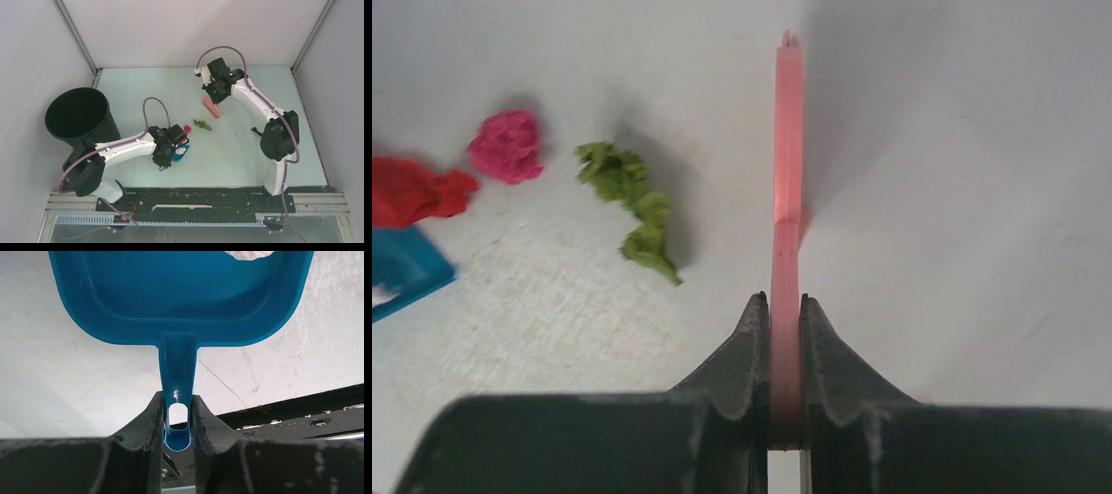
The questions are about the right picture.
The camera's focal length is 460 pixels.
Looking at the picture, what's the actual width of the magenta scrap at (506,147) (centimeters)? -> 4.0
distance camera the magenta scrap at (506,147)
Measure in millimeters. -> 246
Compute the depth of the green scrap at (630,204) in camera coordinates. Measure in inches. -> 10.4
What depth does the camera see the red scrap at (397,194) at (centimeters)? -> 23.9
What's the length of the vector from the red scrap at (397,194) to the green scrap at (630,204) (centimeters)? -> 11.8
